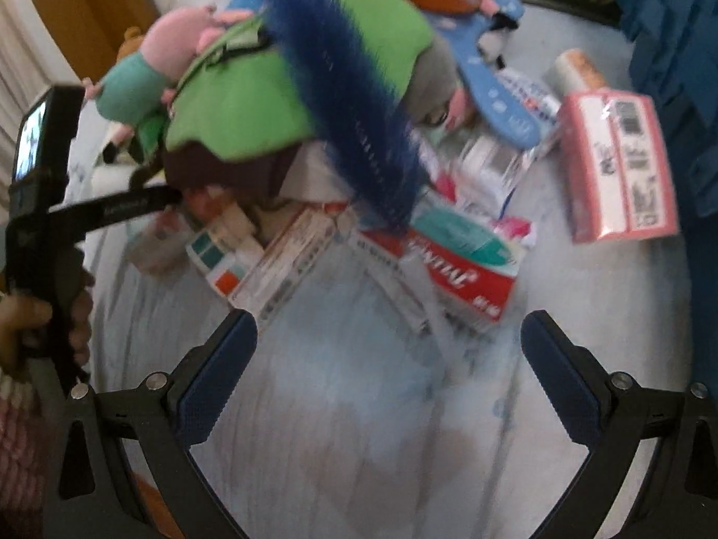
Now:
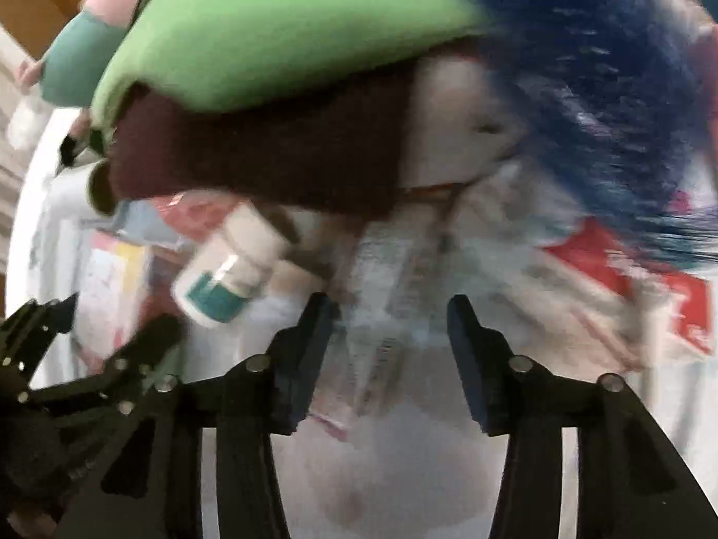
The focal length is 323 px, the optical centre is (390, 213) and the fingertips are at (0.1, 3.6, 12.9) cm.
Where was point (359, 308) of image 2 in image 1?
[278, 260]
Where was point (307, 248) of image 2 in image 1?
[265, 234]
